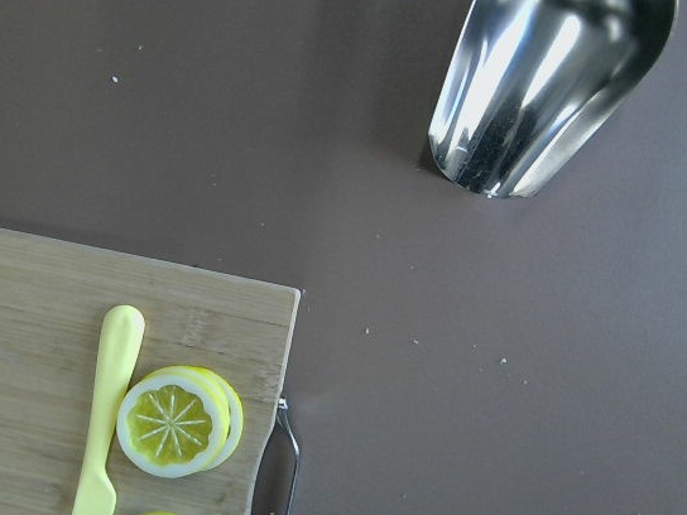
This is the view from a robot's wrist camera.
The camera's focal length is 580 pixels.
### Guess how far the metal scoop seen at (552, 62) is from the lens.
Around 0.305 m

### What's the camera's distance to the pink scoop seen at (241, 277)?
I'd need a view that shows the pink scoop, and this one doesn't.

